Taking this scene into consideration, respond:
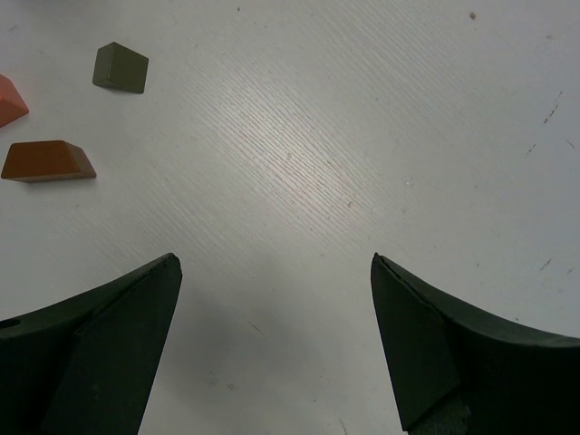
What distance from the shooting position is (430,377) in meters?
0.088

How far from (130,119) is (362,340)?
0.862ft

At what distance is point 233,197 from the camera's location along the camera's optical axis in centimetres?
28.9

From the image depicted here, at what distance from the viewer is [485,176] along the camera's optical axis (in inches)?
12.19

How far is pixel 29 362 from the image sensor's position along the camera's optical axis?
6.3 cm

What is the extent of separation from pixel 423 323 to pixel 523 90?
1.029 feet

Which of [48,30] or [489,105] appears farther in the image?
[489,105]

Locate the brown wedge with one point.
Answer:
[47,160]

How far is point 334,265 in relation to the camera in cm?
29.8

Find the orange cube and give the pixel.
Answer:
[7, 100]

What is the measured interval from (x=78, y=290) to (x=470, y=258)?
32.9 cm

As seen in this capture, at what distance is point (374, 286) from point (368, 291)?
163 millimetres

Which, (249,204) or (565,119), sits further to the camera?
(565,119)

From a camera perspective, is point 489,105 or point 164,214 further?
point 489,105

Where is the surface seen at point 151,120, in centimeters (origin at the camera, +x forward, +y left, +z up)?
(28.3, 11.1, 8.2)

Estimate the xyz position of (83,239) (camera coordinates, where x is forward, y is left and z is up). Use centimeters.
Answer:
(27.9, 16.4, -1.3)

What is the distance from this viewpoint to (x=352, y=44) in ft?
0.973

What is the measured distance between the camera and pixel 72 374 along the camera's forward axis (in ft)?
0.247

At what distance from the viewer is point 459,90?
0.306 m
